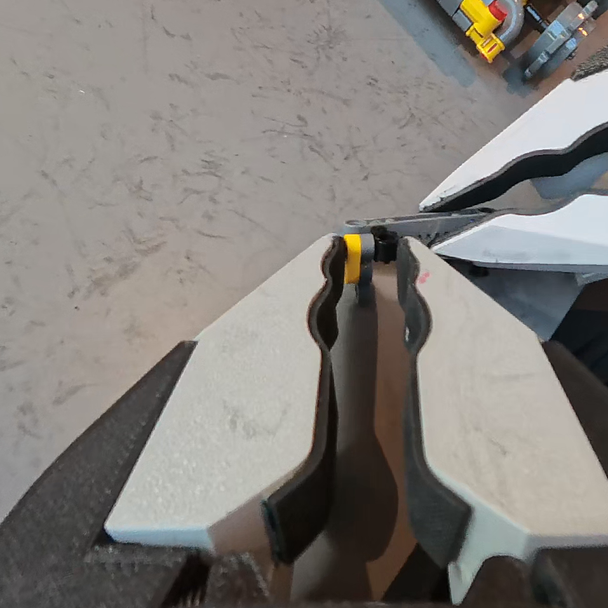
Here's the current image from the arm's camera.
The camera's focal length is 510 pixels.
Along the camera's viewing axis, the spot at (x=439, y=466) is 7.0 cm out.
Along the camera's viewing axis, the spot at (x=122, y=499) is 7.2 cm out.
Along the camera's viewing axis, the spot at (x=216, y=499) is 7.0 cm out.
